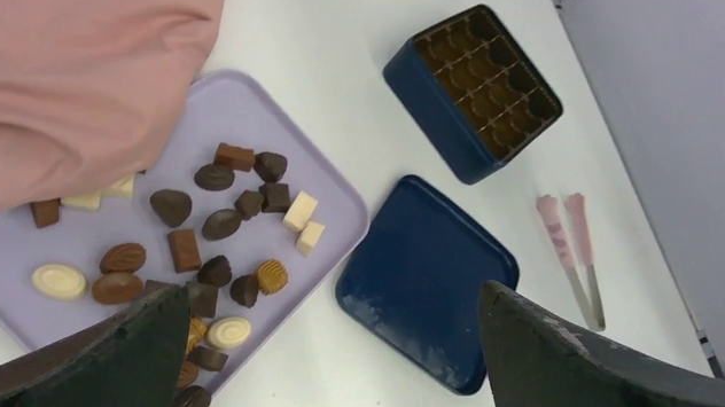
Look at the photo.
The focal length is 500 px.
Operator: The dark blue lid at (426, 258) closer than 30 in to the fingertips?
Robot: yes
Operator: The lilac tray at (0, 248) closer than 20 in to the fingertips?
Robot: yes
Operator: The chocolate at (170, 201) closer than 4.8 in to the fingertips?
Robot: no
